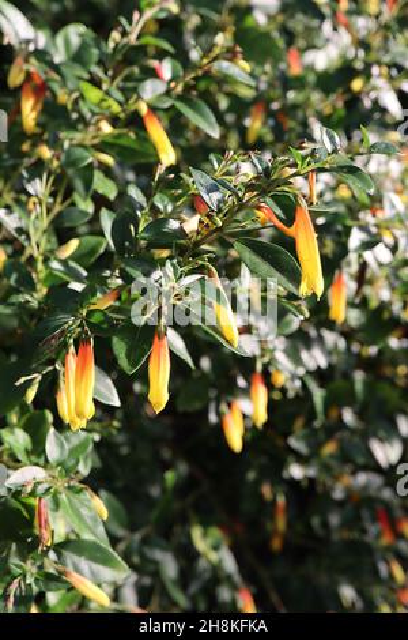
The hanging flower seen at (302,248): more than 0.6 m from the lens or not? True or false? false
Between the green leaf seen at (93,561) and the spot at (56,93), which is further from where the shot was taken? the spot at (56,93)
Say how far the green leaf seen at (93,561) is from the yellow flower tube seen at (159,372). Measure in m. 0.074 m
How far would I have to move to get from the spot at (31,539) to the hanging flower seen at (302,248) in a straight line in m? 0.112 m
Compute the depth of the yellow flower tube seen at (159,372) in camera coordinates. Measure in m. 0.355 m
